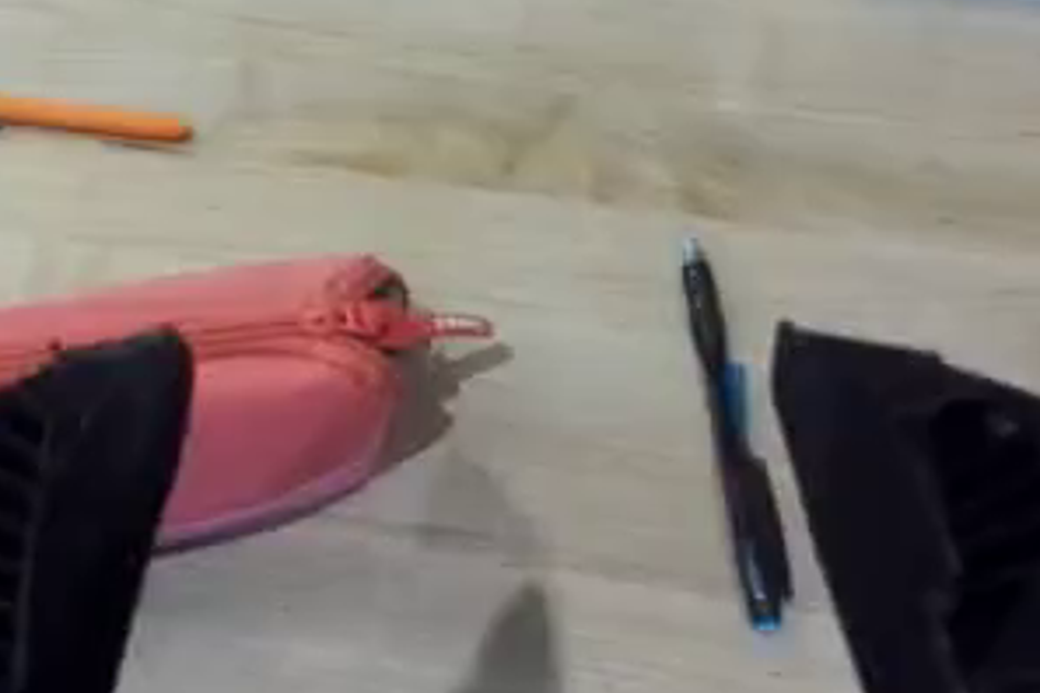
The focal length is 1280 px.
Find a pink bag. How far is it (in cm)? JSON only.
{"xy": [292, 327], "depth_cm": 38.9}
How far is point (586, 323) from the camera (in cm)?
46.3
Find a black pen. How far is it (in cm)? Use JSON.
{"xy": [751, 509], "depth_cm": 42.2}
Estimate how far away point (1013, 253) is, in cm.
45.7
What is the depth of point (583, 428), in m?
0.447
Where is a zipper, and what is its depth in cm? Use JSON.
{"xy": [369, 327], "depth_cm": 39.3}
